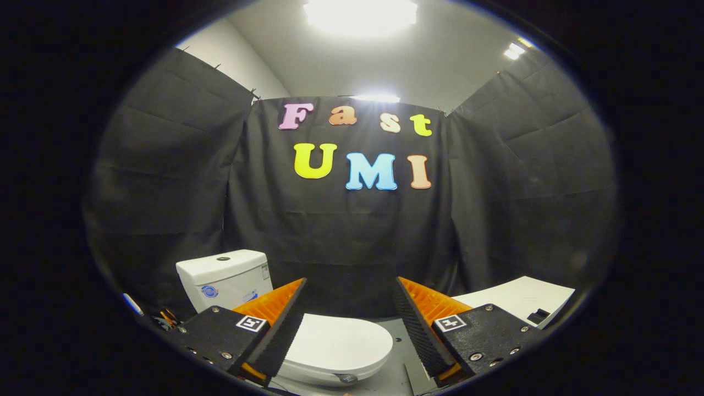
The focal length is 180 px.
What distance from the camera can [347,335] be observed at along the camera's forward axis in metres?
0.410

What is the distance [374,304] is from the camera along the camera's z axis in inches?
39.81

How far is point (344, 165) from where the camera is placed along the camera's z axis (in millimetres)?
1182

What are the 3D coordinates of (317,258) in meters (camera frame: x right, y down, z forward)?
(-0.250, 0.374, 1.051)

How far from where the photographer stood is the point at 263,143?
117.7cm

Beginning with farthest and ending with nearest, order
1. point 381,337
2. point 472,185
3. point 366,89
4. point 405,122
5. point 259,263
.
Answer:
point 366,89
point 405,122
point 472,185
point 259,263
point 381,337

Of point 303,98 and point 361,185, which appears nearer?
point 361,185

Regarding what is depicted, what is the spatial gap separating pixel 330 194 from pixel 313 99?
1088 millimetres

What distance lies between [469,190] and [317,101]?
1.485 m

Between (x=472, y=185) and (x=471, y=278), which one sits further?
(x=472, y=185)

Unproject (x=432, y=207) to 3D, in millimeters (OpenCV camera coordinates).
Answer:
(498, 17, 1127)

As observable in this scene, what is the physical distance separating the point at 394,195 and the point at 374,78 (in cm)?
278.0

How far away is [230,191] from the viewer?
103.1 centimetres

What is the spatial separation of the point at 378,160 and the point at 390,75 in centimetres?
246.0

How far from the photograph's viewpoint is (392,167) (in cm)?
119.0

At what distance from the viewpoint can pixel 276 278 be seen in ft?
3.327

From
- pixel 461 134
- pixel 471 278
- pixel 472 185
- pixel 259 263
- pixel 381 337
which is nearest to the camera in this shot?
pixel 381 337

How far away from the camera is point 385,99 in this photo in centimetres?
141.0

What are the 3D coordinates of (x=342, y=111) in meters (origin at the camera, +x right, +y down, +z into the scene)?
(-0.127, -0.899, 1.321)

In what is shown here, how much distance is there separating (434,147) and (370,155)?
0.527m

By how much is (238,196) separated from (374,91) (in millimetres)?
3171

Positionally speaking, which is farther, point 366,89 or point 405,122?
point 366,89

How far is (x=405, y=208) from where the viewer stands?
112.2 cm
